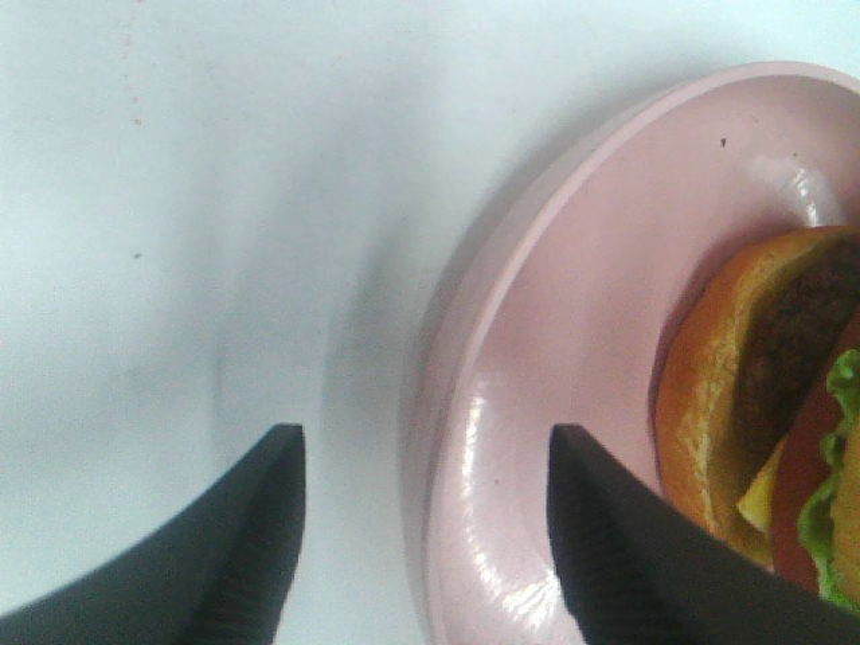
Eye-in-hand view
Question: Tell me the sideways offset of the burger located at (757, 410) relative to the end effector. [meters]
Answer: 0.088 m right

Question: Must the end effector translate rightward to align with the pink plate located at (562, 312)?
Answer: yes

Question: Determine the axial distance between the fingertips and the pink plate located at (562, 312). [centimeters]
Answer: roughly 6.9 cm

